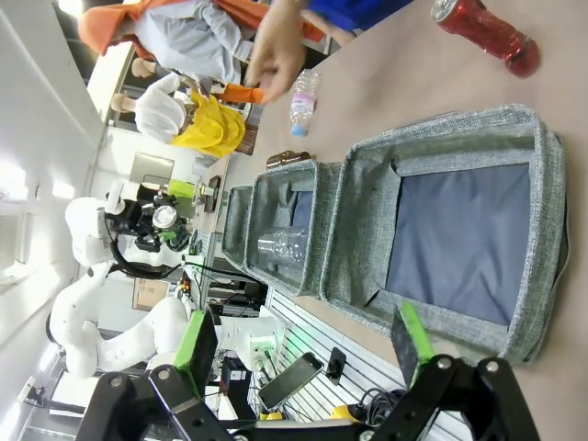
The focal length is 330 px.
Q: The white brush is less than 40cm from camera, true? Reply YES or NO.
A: I don't see any white brush in this image.
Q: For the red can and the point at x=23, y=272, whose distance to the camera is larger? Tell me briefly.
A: The point at x=23, y=272 is more distant.
